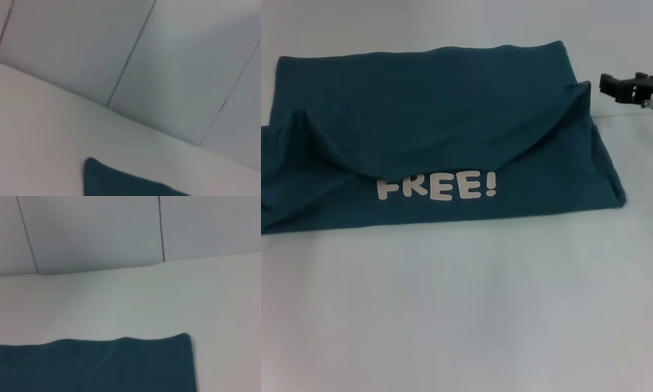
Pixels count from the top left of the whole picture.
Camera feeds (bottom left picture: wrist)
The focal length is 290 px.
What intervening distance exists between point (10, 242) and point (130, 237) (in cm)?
37.3

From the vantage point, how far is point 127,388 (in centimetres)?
40.0

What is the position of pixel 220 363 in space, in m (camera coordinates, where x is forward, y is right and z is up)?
(0.422, 0.129, -0.099)

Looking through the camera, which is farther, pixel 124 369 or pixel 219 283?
pixel 219 283

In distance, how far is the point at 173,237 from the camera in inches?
31.58

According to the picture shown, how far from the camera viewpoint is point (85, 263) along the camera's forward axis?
871 mm

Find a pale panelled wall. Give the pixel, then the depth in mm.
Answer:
(95, 220), 814 mm

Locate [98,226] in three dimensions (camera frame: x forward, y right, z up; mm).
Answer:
(819, -90, 189)

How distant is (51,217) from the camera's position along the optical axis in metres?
0.835

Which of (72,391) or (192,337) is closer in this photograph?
(72,391)

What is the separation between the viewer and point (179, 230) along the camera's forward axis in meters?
0.792

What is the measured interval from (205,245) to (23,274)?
56.3 cm

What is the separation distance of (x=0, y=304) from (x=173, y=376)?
0.513m

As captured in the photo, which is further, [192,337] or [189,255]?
[189,255]

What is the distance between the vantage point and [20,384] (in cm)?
44.0

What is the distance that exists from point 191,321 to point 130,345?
0.414 ft

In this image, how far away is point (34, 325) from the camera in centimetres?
60.6

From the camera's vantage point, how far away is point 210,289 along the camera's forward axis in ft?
2.107
